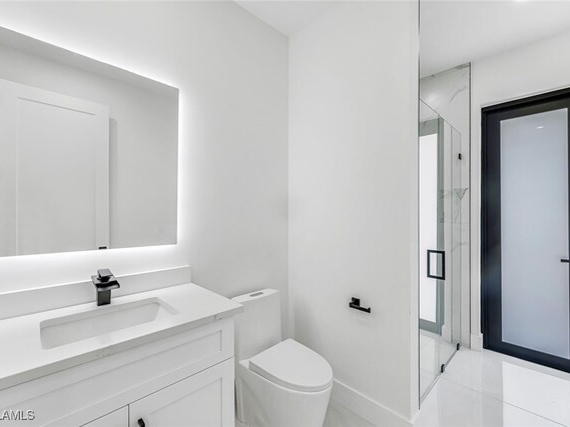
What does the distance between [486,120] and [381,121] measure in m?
1.01

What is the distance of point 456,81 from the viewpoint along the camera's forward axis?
6.04 ft

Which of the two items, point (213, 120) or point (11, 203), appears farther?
point (213, 120)

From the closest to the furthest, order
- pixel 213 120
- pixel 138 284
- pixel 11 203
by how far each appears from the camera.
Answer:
pixel 11 203, pixel 138 284, pixel 213 120

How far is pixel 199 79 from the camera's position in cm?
162

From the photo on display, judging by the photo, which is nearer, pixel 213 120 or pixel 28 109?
pixel 28 109

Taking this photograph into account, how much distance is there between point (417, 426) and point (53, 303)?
1938mm

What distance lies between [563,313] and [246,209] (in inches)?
83.9

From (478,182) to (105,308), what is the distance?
245 cm

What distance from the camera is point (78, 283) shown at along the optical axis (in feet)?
3.91

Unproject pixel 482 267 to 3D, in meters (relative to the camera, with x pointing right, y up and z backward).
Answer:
(1.51, -0.41, -2.01)

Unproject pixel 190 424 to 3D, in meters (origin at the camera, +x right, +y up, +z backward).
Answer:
(-0.36, -0.81, -1.00)

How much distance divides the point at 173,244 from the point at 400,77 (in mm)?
1593

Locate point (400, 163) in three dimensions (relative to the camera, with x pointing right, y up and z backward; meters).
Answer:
(0.66, 0.29, -1.50)

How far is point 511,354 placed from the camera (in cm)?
196

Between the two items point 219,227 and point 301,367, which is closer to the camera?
point 301,367

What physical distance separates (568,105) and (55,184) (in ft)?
9.28

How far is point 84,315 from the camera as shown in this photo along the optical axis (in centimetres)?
110

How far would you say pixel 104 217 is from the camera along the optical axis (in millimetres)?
1296

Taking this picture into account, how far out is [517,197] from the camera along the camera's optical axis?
5.86 feet

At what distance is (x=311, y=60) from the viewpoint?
1.98m

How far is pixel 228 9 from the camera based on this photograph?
176 cm

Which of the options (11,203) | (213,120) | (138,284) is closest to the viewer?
(11,203)
